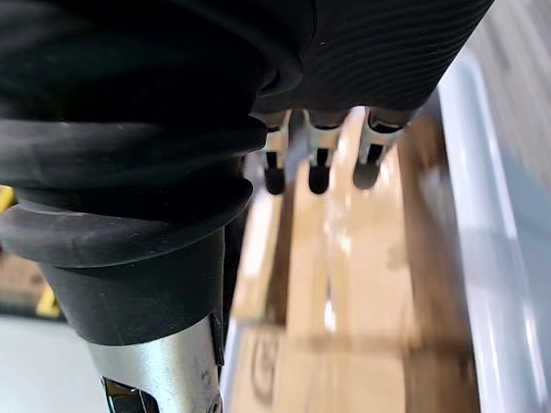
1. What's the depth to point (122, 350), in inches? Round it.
3
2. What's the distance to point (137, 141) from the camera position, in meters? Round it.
0.05
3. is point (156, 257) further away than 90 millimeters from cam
No.
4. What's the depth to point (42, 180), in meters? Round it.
0.05
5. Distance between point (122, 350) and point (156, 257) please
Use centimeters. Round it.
3
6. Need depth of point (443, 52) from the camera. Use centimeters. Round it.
7
